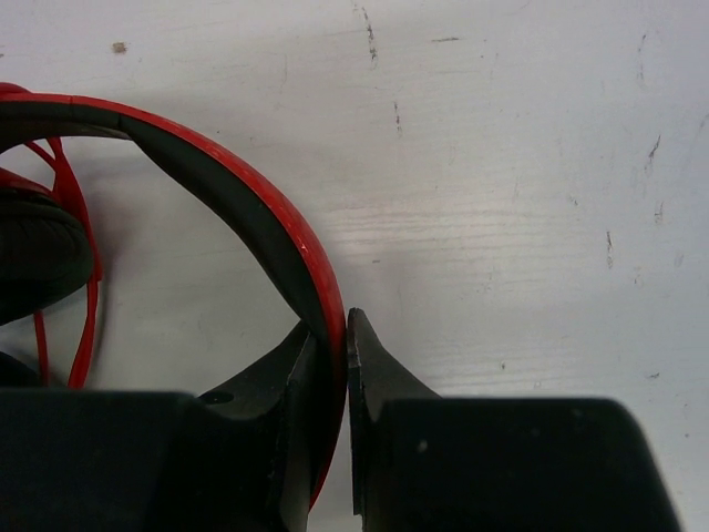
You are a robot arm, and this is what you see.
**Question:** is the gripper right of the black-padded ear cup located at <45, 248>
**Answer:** Yes

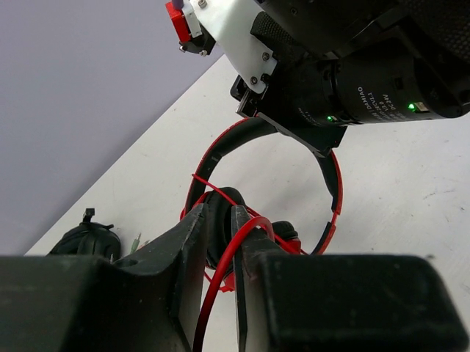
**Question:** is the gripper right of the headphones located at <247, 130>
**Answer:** No

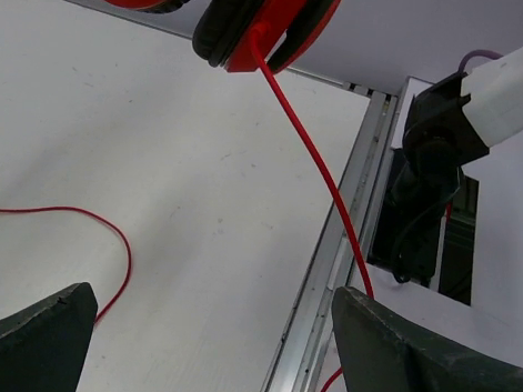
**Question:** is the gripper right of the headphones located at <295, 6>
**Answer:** No

